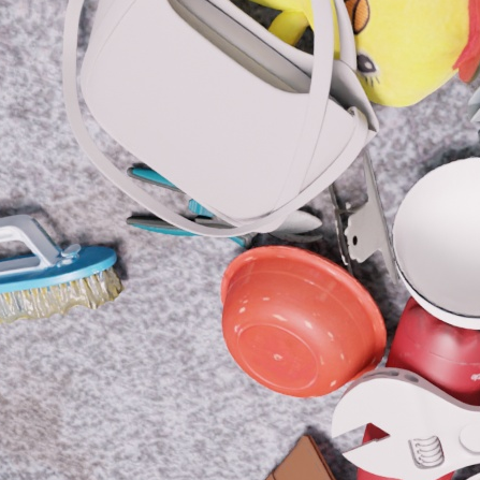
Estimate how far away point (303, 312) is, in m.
0.673
